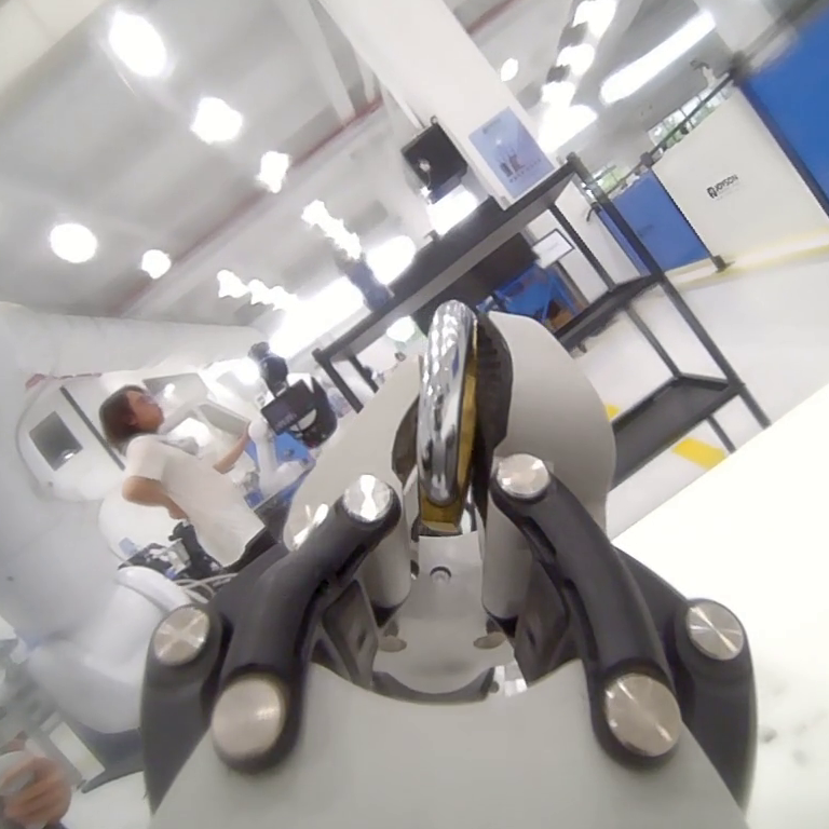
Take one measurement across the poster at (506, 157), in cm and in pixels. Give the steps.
True size: about 29.2 cm
Edge pixels: (490, 169), (533, 138)
Size in pixels = sqrt((533 - 490)^2 + (169 - 138)^2) = 53 px
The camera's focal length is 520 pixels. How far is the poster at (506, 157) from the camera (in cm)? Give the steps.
Depth = focal length * true size / size in pixels = 520 * 29.2 / 53 = 286.5 cm
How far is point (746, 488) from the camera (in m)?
0.537
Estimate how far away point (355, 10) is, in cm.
262.8
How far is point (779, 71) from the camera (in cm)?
246.1
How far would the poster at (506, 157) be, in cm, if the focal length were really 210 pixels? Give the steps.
Depth = focal length * true size / size in pixels = 210 * 29.2 / 53 = 115.7 cm
